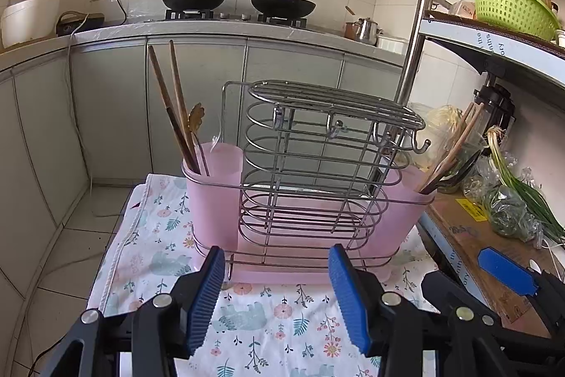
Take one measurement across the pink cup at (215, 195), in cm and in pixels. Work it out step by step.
Actual size ≈ 5.0 cm
Opposite edges: (187, 194), (239, 197)
Size in pixels = √((239 - 187)² + (197 - 194)²) = 52 px
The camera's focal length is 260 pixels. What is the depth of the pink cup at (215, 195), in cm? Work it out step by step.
Distance from the camera = focal length · actual size / size in pixels = 260 · 5.0 / 52 = 25.0 cm
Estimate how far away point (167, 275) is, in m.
0.30
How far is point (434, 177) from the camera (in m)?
0.24
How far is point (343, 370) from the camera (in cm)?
23.1
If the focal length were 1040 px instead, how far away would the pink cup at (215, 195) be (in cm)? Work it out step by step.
Distance from the camera = focal length · actual size / size in pixels = 1040 · 5.0 / 52 = 100.0 cm
